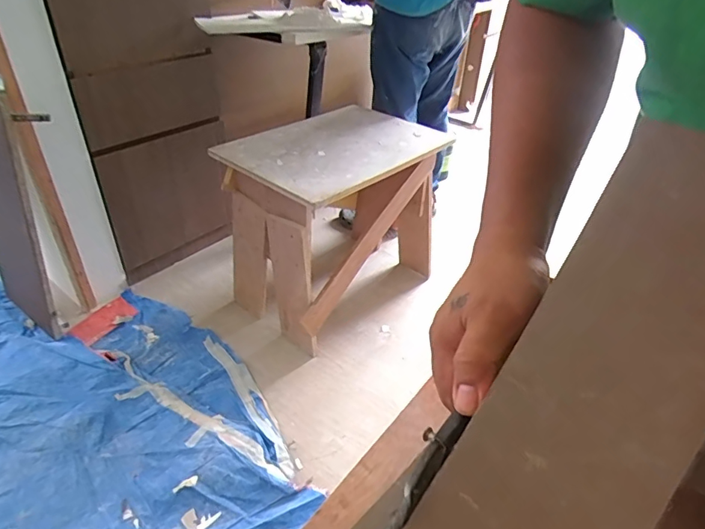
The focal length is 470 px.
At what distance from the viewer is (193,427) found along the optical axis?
1171 millimetres

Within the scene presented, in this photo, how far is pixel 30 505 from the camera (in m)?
1.04

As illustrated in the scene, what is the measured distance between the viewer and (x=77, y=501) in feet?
3.43

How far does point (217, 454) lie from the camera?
1101 millimetres

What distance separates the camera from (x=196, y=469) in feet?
3.52

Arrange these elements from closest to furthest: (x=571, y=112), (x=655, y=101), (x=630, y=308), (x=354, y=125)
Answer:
1. (x=630, y=308)
2. (x=655, y=101)
3. (x=571, y=112)
4. (x=354, y=125)

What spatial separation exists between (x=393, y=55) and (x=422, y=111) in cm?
27.1

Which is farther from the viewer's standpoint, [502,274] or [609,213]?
[502,274]

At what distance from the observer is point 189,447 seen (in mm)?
1128

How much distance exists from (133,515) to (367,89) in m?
1.64

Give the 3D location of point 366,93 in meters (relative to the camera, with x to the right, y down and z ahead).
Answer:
(0.057, -0.704, 1.953)

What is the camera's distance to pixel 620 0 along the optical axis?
0.24 m

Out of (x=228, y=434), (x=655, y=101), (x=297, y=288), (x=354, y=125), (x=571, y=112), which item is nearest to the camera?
(x=655, y=101)

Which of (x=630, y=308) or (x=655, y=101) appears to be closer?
(x=630, y=308)

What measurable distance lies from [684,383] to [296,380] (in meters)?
1.19

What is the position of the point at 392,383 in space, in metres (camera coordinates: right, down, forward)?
(0.113, 0.334, 1.328)

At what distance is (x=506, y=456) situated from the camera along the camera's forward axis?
0.25 m

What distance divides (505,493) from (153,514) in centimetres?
101.7

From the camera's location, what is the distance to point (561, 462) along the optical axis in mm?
242

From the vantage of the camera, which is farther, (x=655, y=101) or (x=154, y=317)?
(x=154, y=317)

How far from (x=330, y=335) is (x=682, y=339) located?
1255 mm

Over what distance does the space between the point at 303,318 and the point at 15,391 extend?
76.8 centimetres

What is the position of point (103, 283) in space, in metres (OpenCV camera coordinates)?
(-0.803, 0.061, 1.528)
